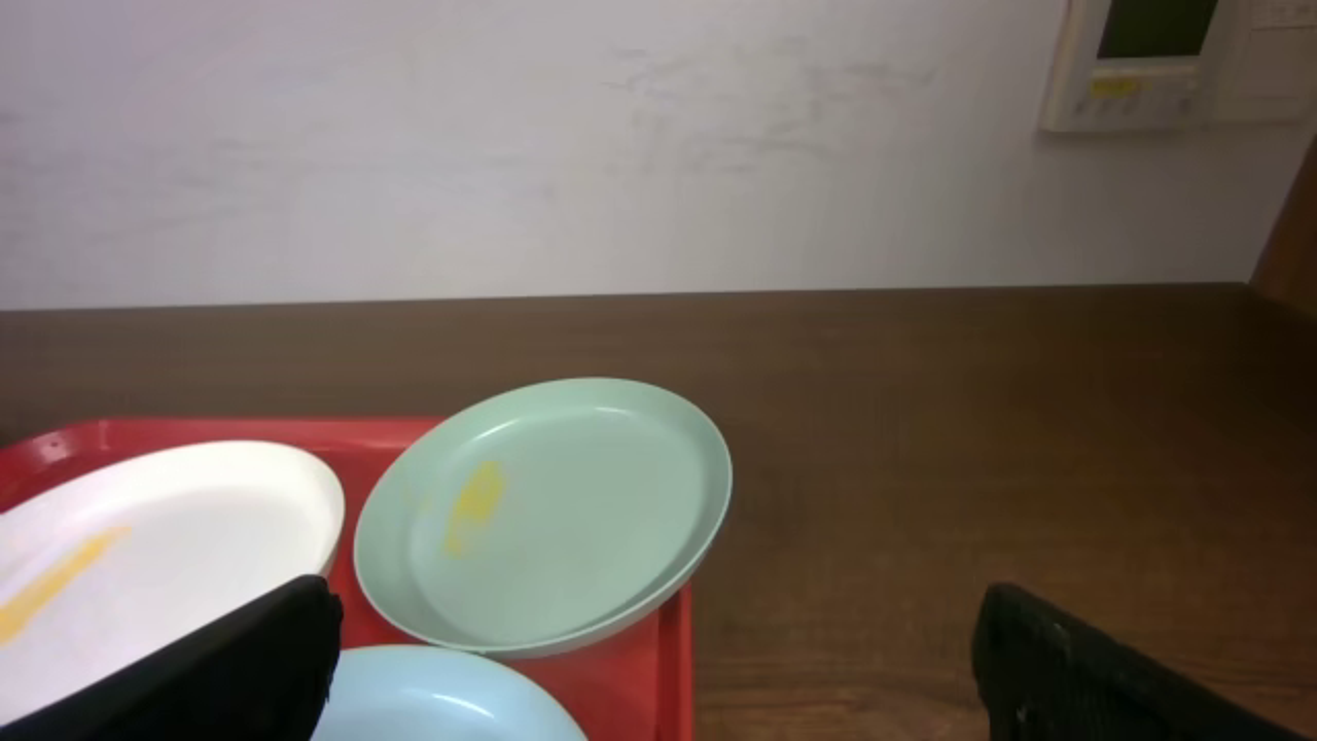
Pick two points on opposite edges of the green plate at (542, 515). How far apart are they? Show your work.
Physical size: about 18.5 cm
Opposite edges: (373, 604), (717, 432)
Size in pixels = sqrt((717 - 373)^2 + (604 - 432)^2) = 385 px
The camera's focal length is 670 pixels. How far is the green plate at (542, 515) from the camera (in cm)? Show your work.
Depth = focal length * physical size / size in pixels = 670 * 18.5 / 385 = 32.2 cm
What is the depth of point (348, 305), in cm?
62.5
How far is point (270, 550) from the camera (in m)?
0.337
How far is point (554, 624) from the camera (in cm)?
29.0
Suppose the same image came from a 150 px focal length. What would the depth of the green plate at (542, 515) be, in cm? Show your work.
Depth = focal length * physical size / size in pixels = 150 * 18.5 / 385 = 7.2 cm
